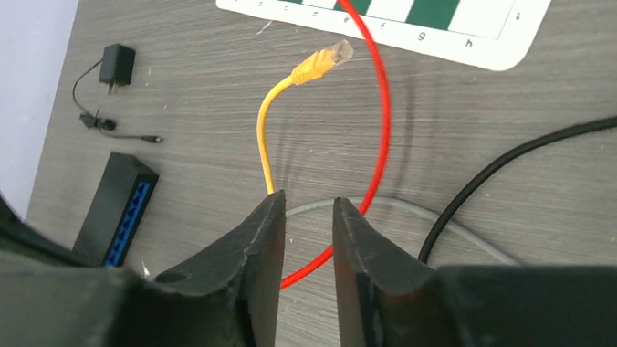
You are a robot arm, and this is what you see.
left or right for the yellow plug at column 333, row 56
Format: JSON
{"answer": "right"}

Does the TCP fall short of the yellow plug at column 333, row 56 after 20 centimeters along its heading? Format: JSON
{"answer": false}

